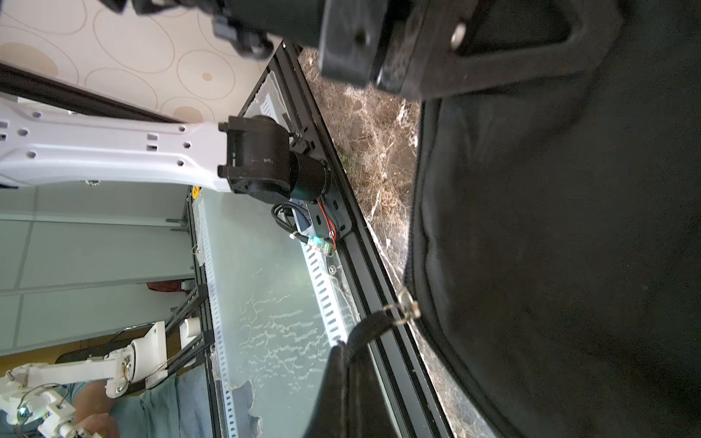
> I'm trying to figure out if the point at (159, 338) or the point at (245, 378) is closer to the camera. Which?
The point at (245, 378).
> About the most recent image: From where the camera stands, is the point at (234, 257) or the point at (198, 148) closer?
The point at (198, 148).
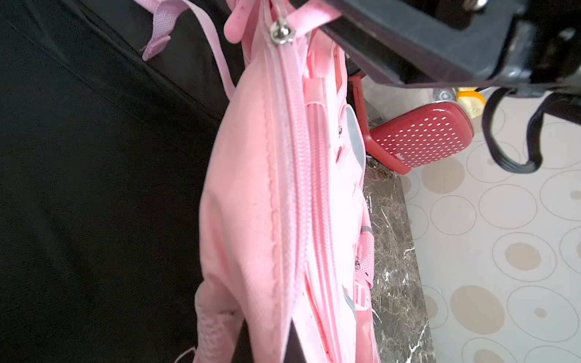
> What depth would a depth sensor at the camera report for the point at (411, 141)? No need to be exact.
0.58 meters.
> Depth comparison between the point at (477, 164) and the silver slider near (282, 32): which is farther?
The point at (477, 164).
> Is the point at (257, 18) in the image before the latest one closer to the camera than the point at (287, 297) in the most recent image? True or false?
False.
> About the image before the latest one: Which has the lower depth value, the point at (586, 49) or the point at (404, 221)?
The point at (586, 49).
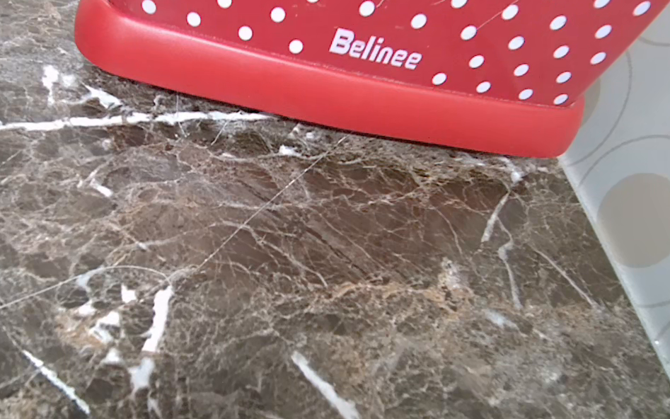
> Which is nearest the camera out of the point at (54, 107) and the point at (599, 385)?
The point at (54, 107).
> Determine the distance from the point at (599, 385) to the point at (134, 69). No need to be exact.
0.25 meters.
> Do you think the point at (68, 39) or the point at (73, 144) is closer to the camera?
The point at (73, 144).
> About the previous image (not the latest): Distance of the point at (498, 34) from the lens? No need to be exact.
0.07 meters.
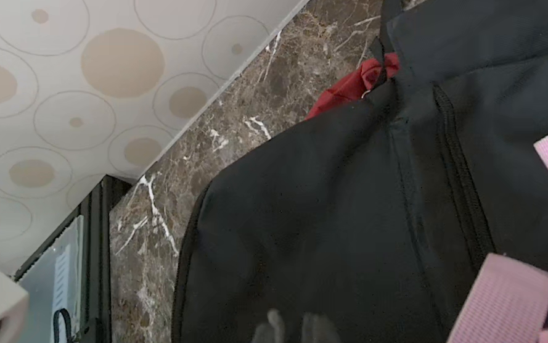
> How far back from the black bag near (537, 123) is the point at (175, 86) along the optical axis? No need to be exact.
0.39 meters.
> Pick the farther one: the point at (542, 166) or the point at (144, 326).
The point at (144, 326).
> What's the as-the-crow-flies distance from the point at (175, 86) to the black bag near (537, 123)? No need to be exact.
0.50 meters.
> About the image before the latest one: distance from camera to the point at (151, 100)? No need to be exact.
0.23 meters.
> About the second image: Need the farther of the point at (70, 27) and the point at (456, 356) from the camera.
The point at (456, 356).
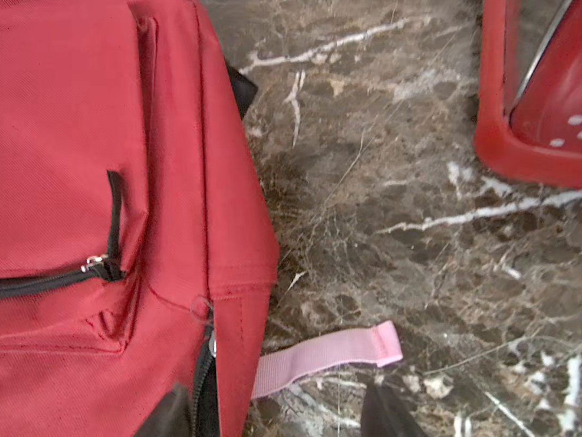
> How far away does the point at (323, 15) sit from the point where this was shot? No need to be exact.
0.34 meters.
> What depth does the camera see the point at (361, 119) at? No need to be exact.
0.30 meters.
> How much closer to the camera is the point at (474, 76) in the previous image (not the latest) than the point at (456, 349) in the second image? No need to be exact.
0.42 meters.
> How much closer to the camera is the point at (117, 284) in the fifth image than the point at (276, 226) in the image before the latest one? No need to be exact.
0.12 meters.
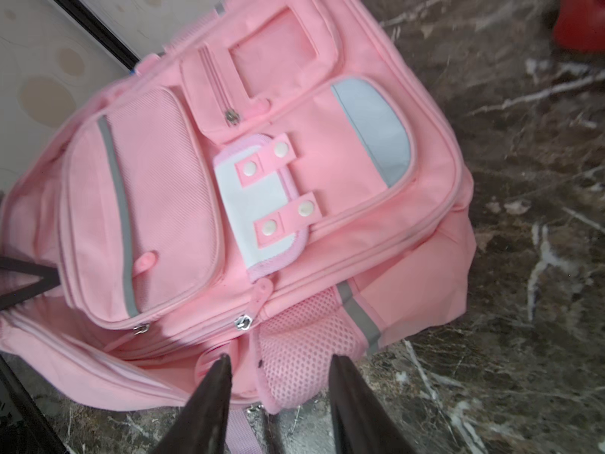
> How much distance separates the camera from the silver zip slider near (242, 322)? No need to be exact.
0.19 meters.
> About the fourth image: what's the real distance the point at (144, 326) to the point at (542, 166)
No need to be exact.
0.44 meters.
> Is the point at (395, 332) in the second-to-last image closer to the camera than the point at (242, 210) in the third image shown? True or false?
False.
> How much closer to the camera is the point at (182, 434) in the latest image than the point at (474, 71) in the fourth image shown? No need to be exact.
0.19 meters.
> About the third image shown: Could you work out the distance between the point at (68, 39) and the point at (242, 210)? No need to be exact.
0.14 meters.
